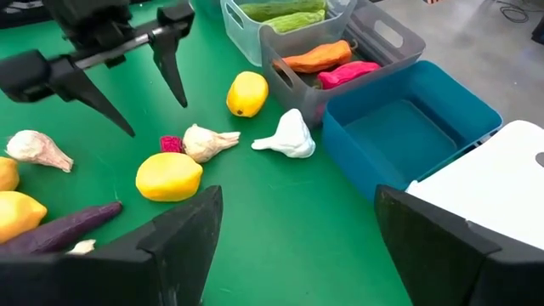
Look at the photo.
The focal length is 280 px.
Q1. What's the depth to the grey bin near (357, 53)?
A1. Approximately 47.0 cm.

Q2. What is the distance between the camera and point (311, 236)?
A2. Close to 30.1 cm.

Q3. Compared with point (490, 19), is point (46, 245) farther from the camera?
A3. no

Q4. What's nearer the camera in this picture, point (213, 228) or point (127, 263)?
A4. point (127, 263)

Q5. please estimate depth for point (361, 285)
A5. Point (361, 285) sits about 27.7 cm away.

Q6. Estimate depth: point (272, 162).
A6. Looks like 35.0 cm.

